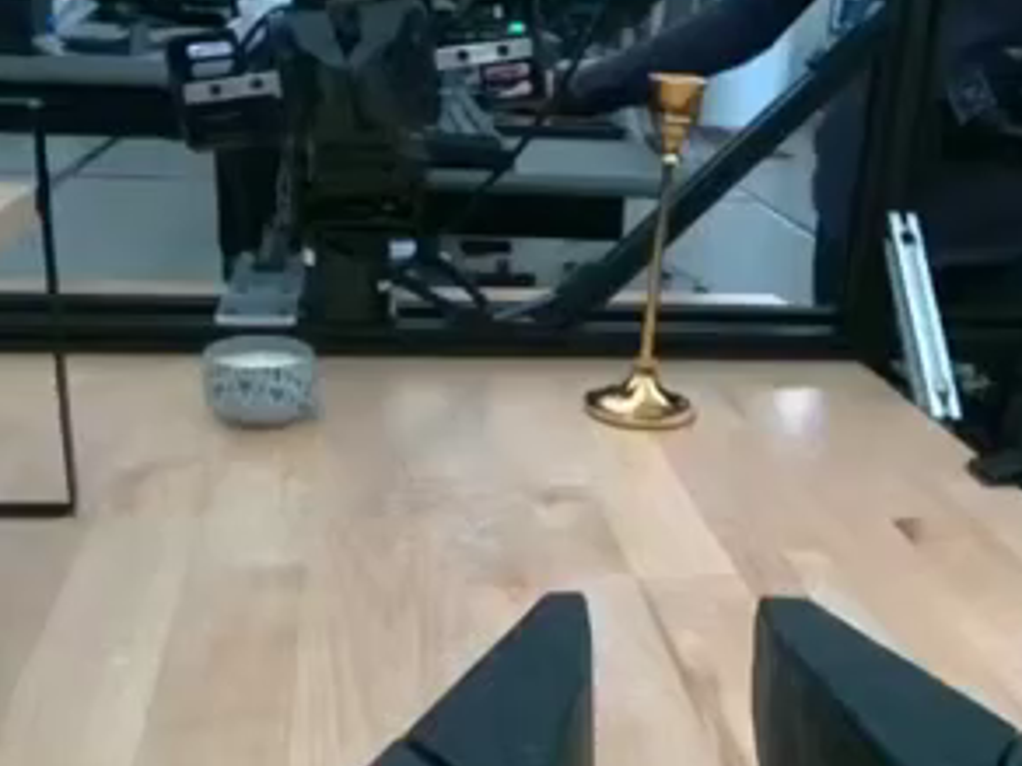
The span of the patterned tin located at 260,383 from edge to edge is 6.0 cm.
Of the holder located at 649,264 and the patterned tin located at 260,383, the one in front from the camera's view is the patterned tin.
